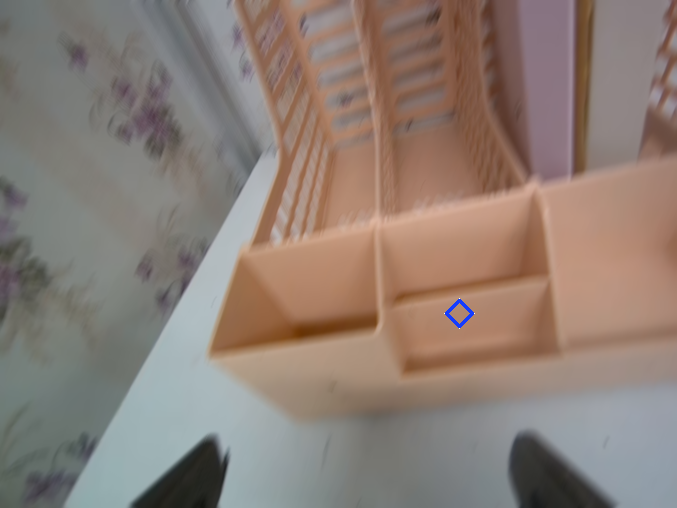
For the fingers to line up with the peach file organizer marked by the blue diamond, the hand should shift 4.9 cm right.
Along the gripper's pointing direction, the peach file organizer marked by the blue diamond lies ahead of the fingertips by 7.9 cm.
